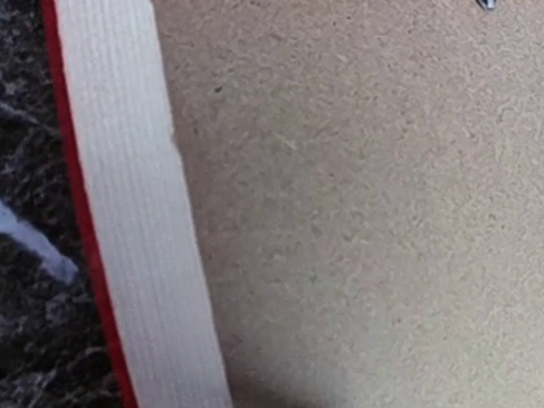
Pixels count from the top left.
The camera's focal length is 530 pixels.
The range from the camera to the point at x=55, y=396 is 8.8 cm.
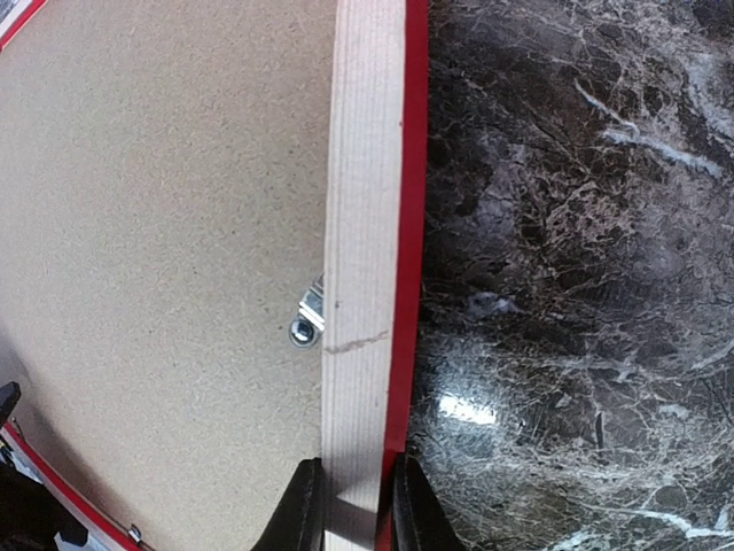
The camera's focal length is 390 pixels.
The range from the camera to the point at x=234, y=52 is 11.4 cm.
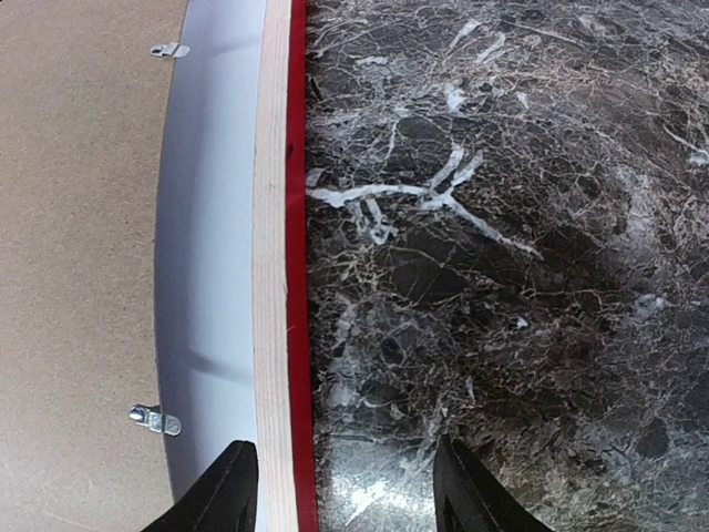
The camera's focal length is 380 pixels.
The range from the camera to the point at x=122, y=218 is 14.7 cm.
